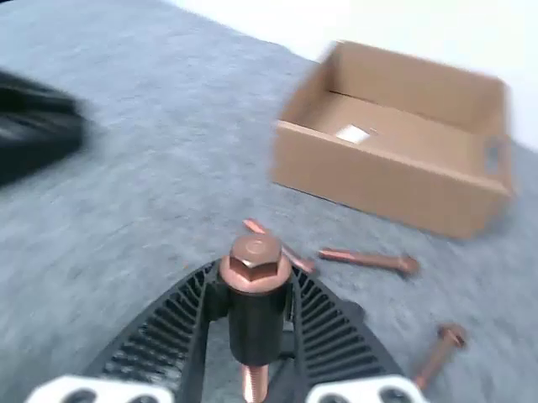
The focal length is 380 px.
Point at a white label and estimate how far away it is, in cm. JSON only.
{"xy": [348, 130], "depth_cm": 40.1}
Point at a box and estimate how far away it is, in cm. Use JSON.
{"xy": [398, 138], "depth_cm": 40.1}
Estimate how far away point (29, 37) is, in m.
0.48
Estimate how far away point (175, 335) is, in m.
0.09
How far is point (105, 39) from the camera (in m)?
0.49
